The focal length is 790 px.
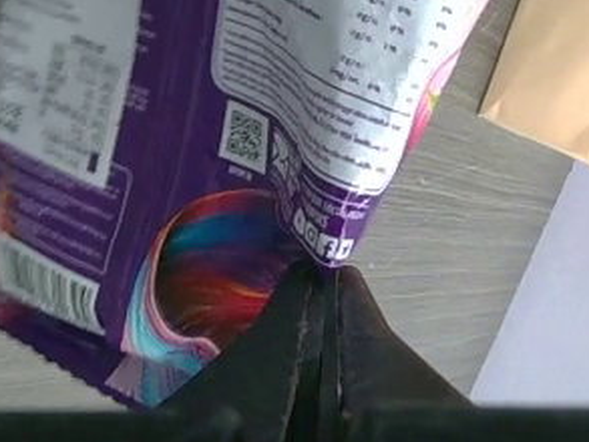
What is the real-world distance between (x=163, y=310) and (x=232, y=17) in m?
0.063

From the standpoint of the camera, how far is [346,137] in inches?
5.05

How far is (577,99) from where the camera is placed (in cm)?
40.4

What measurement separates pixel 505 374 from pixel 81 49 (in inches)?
23.92

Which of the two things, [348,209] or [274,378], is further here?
[348,209]

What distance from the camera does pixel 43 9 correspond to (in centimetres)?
17.2

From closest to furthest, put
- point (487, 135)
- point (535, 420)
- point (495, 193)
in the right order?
1. point (535, 420)
2. point (487, 135)
3. point (495, 193)

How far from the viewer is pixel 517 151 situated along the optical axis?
1.678 feet

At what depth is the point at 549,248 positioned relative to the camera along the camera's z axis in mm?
664

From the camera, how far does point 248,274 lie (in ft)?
0.512

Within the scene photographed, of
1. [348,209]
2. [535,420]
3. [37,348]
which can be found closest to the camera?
[535,420]

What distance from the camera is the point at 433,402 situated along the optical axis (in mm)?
81

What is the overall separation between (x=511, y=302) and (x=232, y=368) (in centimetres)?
57.5

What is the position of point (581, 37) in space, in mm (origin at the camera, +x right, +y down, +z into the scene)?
(150, -96, 400)

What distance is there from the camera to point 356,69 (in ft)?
0.411

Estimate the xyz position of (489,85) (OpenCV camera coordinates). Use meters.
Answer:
(0.109, -0.076, 0.435)

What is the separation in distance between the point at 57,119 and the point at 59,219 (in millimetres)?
22

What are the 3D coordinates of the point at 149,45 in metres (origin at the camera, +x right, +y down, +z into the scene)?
(-0.029, -0.035, 0.159)

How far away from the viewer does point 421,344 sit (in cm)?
51.8

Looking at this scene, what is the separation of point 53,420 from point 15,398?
0.244m

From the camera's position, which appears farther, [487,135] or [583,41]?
[487,135]

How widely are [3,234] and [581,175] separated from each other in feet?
1.791

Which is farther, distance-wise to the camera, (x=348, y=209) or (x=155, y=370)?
(x=155, y=370)
